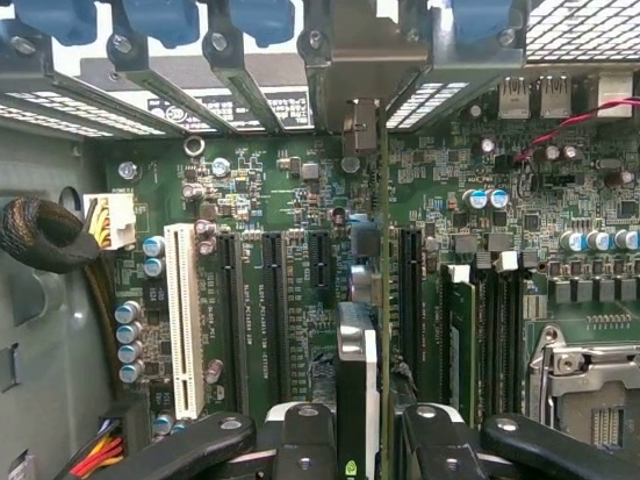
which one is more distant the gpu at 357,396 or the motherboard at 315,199 the motherboard
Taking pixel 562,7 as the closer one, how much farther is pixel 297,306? ~9.8 centimetres
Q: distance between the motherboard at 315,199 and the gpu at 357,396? ~10.0 centimetres
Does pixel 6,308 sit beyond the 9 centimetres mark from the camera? yes
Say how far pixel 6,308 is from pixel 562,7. ~19.1 centimetres
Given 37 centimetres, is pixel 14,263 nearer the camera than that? yes
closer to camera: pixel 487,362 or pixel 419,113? pixel 419,113
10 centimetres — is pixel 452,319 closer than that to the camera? no
